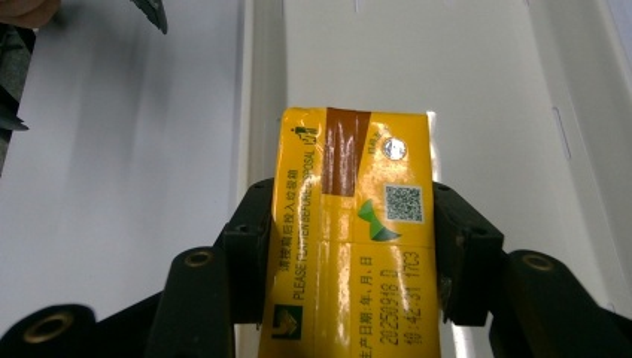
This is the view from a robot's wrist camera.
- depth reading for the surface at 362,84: 8.6 inches
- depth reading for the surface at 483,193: 7.5 inches
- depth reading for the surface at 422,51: 8.9 inches
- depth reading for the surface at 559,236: 7.1 inches
